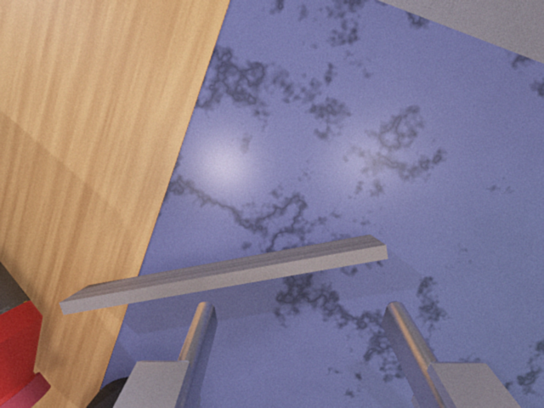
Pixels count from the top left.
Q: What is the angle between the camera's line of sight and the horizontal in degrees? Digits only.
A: 81
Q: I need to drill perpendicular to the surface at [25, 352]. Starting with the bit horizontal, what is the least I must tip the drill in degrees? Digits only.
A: 10
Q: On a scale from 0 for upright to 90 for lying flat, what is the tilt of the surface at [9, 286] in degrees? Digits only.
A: 29
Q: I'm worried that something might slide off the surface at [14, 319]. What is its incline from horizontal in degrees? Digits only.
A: 82
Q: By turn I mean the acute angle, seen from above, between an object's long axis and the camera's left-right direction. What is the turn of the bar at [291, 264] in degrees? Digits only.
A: 11
